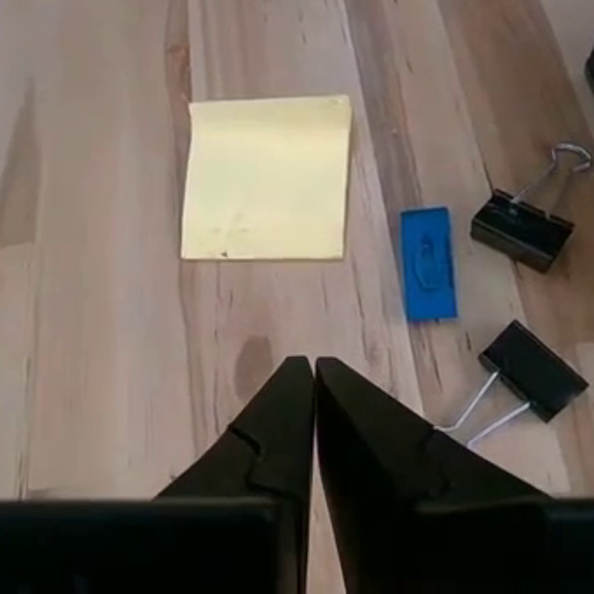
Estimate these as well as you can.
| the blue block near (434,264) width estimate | 2 cm |
